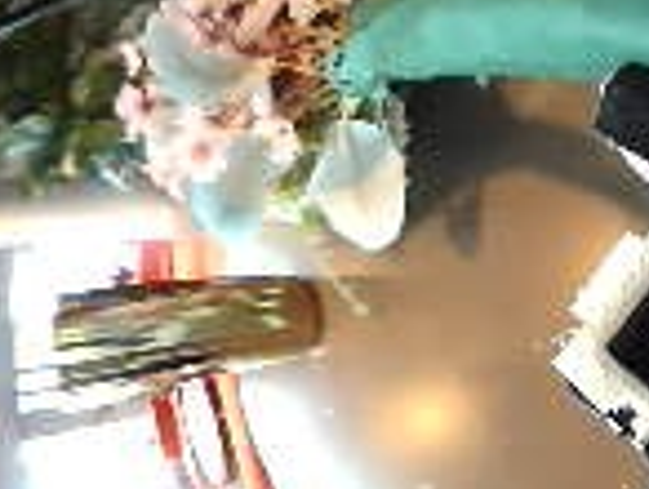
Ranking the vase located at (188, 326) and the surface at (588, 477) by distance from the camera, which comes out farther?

the vase located at (188, 326)

